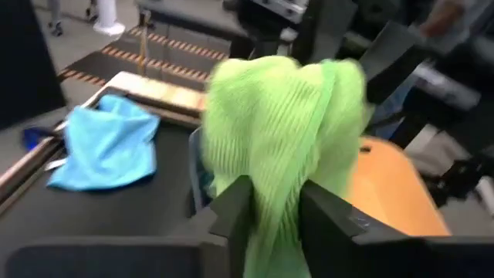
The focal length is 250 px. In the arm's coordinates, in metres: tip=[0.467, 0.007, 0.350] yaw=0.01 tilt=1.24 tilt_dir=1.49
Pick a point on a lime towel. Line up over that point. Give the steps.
Lime towel: pixel (270, 185)
Going straight down, the gripper lands at: (272, 184)
Gap right in the image ~ -0.006 m
Gap up in the image ~ -0.012 m
Image right, in the arm's axes = (cos(yaw), sin(yaw)) = (cos(0.01), sin(0.01)) = (1.000, 0.010)
Image up, in the arm's axes = (-sin(yaw), cos(yaw)) = (-0.010, 1.000)
Move = gap right * image right + gap up * image up = -0.006 * (1.000, 0.010) + (-0.012) * (-0.010, 1.000) = (-0.006, -0.012) m
New position = tip + move = (0.467, 0.007) + (-0.006, -0.012) = (0.461, -0.005) m
Distance to move = sqrt((-0.006)**2 + (-0.012)**2) = 0.013 m
Lined up already (within 0.02 m)? 0.013 < 0.02, so yes
